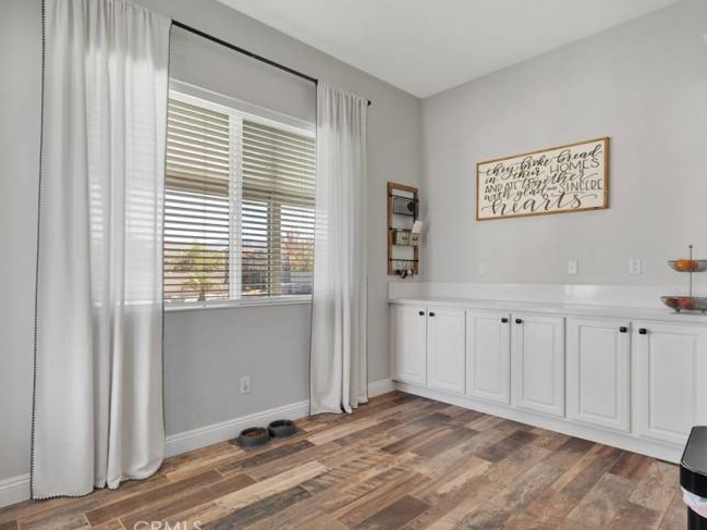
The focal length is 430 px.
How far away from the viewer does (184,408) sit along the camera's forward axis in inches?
108

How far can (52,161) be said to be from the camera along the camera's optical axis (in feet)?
7.19

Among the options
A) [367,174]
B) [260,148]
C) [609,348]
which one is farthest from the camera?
[367,174]

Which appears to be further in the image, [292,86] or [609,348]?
[292,86]

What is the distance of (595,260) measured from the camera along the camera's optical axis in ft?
10.6

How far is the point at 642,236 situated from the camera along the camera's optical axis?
2.99m

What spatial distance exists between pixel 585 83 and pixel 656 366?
7.16 feet

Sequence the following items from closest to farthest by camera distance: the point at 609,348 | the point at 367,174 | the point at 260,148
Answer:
the point at 609,348 → the point at 260,148 → the point at 367,174

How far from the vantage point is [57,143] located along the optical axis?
2.19 meters

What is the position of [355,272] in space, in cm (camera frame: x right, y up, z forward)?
(2, -7, 367)

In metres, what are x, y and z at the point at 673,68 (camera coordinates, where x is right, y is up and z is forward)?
(2.20, 1.35, 2.87)

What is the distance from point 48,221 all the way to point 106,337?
648 mm

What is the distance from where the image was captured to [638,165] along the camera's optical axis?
3.01 metres

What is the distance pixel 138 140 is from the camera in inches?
97.3

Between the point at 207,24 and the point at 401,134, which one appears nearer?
the point at 207,24

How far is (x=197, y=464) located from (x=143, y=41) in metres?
2.48

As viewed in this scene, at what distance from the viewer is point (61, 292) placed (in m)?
2.19

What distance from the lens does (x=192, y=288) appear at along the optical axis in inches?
111

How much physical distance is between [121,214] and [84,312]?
1.80 feet

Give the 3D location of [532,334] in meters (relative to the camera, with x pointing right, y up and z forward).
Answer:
(1.29, -0.50, 3.05)

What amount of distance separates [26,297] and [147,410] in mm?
850

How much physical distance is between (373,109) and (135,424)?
312 cm

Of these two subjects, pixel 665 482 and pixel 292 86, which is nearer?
pixel 665 482
